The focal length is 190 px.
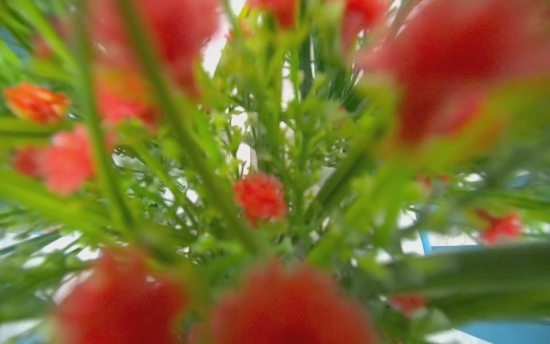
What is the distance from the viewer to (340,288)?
6.5 centimetres

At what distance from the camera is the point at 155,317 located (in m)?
0.05

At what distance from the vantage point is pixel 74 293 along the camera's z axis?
4.4 centimetres

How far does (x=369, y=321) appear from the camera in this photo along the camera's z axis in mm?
69

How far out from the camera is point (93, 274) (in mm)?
46

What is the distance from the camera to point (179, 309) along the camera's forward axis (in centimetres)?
7.5

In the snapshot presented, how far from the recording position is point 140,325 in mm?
50

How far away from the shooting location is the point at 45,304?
4.7 centimetres

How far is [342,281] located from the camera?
0.239ft
